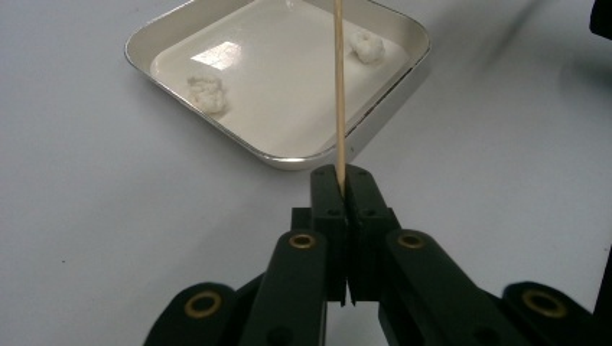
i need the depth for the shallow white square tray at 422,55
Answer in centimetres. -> The shallow white square tray at 422,55 appears at a camera distance of 19.2 centimetres.
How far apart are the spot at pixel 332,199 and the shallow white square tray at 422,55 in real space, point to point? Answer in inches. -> The segment joining the spot at pixel 332,199 and the shallow white square tray at 422,55 has a length of 5.9 inches.
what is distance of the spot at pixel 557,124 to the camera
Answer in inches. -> From the lens, the spot at pixel 557,124 is about 7.4 inches away.
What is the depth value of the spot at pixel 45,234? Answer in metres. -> From where the picture was taken, the spot at pixel 45,234 is about 0.139 metres away.
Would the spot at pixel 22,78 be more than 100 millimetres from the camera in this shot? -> yes
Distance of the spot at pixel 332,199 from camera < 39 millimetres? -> no
